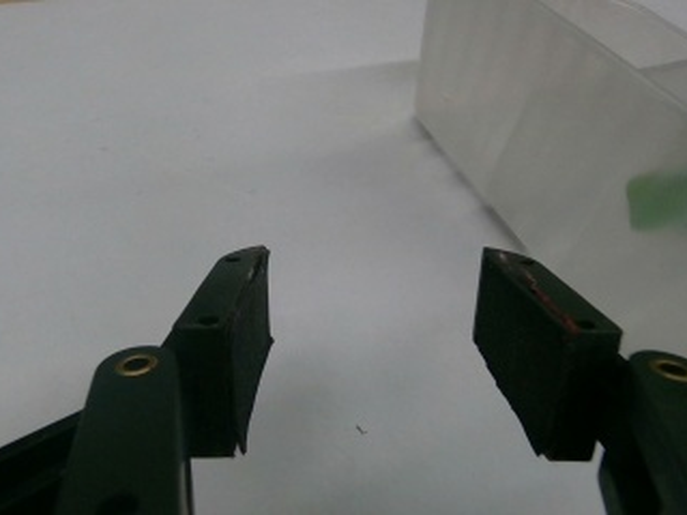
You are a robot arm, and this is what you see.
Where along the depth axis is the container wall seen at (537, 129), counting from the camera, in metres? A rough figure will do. Approximately 0.18m.
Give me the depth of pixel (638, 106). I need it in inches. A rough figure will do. Approximately 5in.
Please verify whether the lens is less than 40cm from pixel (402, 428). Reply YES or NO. YES.
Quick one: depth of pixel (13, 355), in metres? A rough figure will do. Approximately 0.16m.
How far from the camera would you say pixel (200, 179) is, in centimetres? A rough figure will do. Approximately 22cm.
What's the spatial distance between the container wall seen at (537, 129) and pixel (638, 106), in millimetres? Approximately 43mm.
